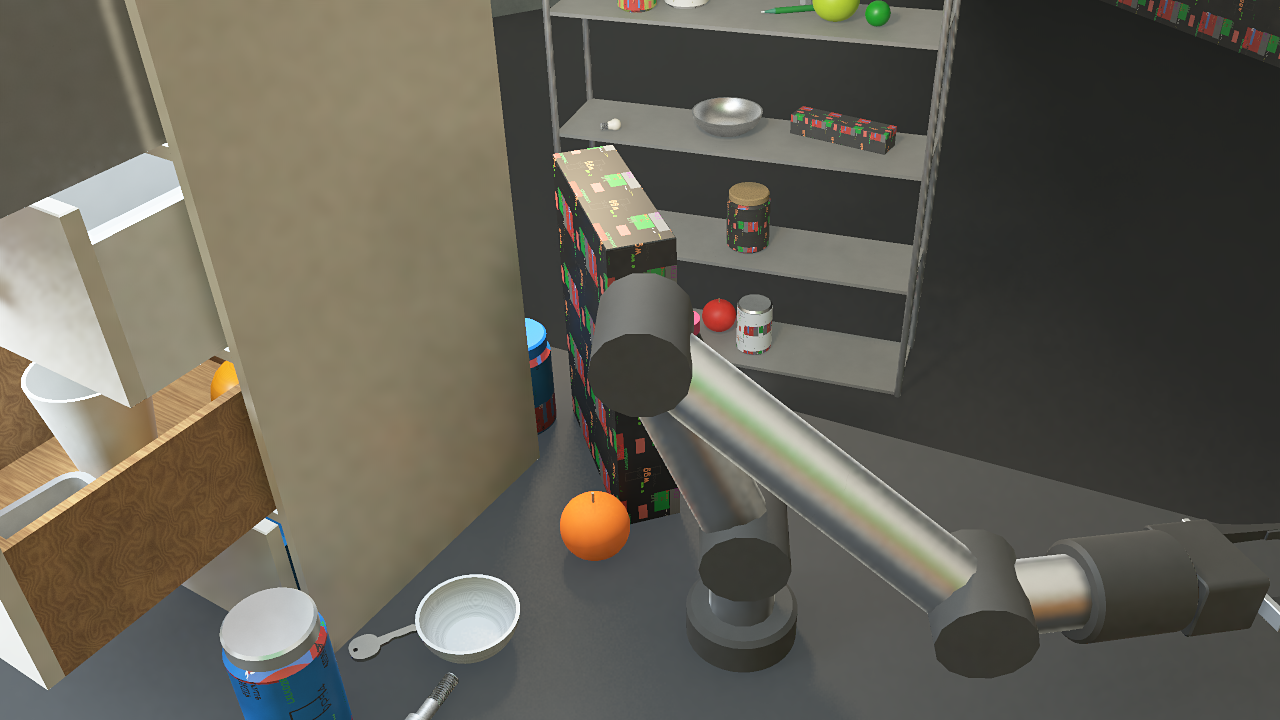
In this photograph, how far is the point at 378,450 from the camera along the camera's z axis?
857 millimetres

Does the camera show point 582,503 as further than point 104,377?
Yes

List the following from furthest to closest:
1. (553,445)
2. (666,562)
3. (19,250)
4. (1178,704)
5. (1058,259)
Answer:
1. (1058,259)
2. (553,445)
3. (666,562)
4. (1178,704)
5. (19,250)

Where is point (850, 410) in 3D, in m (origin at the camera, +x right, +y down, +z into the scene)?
(0.415, 0.100, 2.203)

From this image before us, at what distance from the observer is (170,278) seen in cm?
66.5

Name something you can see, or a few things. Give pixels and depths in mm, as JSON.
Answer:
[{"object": "jar", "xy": [282, 659], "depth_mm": 719}, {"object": "bowl", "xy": [468, 618], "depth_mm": 904}]

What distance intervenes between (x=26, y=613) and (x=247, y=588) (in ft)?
0.744

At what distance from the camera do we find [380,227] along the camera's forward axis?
78.6cm

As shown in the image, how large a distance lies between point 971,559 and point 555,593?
1.169ft

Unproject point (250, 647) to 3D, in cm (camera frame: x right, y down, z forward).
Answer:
(-25.1, 18.6, 72.0)

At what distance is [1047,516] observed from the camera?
3.231ft

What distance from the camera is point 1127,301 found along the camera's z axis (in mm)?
2489

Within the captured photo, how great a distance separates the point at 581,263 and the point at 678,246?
1.348 metres

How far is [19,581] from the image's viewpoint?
2.090 ft

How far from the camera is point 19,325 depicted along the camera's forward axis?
69.1 cm

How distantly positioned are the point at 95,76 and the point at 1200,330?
2337mm

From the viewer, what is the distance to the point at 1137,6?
3994 mm

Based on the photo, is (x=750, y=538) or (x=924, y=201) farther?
(x=924, y=201)
